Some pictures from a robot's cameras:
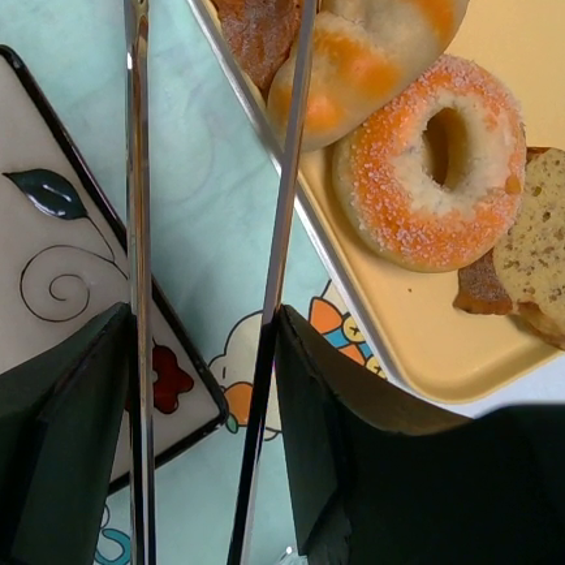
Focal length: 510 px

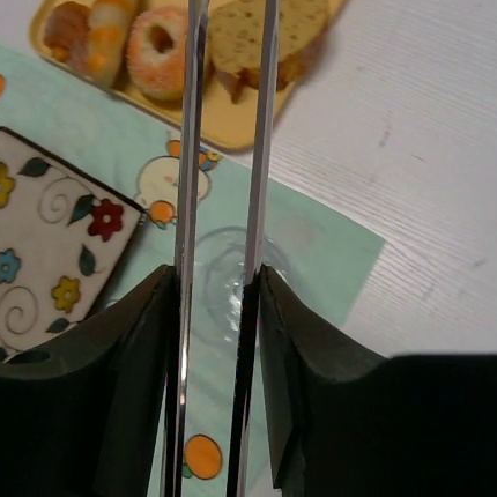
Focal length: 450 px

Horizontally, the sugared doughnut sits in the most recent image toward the left.
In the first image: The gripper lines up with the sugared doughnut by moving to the right.
